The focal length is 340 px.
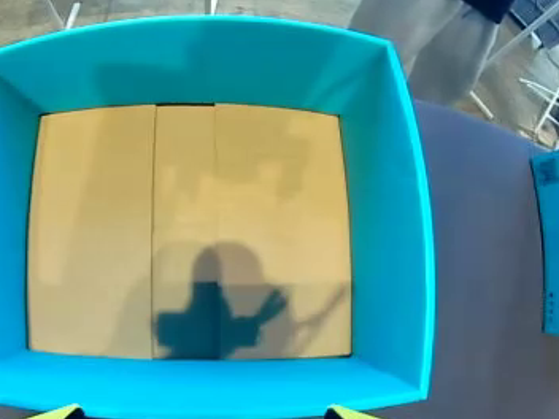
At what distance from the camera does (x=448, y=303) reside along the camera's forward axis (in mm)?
388

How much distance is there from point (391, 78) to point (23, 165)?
375 millimetres

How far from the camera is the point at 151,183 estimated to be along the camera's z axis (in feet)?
1.092

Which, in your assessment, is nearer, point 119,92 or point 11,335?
point 11,335

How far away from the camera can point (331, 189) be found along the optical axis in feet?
1.234

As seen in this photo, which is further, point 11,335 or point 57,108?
point 57,108

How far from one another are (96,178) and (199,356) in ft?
0.718

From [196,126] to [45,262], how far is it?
222 mm

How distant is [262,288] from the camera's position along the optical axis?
1.098ft

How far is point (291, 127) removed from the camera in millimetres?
381

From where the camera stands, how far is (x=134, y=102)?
34.2cm

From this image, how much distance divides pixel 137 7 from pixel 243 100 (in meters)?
1.382

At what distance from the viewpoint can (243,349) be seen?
0.315 meters

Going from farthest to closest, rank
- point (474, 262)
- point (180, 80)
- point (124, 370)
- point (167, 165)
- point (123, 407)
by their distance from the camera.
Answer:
point (474, 262), point (167, 165), point (180, 80), point (124, 370), point (123, 407)

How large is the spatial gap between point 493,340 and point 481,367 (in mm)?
43

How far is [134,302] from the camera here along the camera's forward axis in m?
0.302

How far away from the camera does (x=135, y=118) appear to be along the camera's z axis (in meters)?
0.344

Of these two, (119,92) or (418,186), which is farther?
(119,92)

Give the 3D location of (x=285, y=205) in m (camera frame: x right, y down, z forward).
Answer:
(0.006, -0.004, 0.359)

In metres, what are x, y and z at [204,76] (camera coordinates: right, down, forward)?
(-0.068, -0.137, 0.316)

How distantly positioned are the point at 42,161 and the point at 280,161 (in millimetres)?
269

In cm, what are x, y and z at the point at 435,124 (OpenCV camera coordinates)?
(23.1, -13.2, 44.6)

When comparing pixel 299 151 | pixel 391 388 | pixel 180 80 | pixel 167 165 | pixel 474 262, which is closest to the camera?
pixel 391 388
